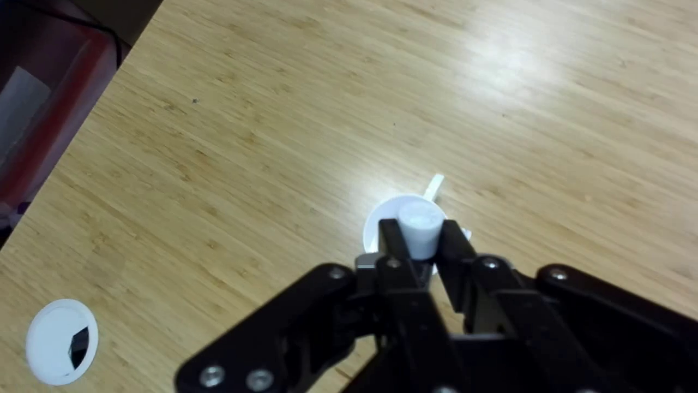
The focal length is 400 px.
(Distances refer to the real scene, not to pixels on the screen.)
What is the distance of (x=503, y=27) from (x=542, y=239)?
231 millimetres

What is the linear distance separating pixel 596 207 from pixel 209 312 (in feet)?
1.336

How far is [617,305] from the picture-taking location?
105 millimetres

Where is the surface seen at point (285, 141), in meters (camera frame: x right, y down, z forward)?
(-0.071, -0.065, 0.452)

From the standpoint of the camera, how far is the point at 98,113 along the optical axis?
1.656ft

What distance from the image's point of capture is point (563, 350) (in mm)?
82

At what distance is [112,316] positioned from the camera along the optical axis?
45.0 cm

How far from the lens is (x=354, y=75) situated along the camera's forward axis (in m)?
0.453

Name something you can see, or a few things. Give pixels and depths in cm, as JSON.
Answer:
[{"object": "white disc", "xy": [51, 333], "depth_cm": 45.4}]

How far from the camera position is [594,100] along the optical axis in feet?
1.318

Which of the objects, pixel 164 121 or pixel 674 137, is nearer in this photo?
pixel 674 137

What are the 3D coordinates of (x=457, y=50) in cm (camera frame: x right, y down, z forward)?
(11.9, -16.2, 43.7)

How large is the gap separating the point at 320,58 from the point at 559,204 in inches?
11.88

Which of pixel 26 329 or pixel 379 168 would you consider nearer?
pixel 379 168

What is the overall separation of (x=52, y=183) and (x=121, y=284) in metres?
0.165

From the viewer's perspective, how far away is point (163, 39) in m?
0.509

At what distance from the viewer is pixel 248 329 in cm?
9.6

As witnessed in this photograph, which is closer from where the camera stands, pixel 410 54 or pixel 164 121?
pixel 410 54
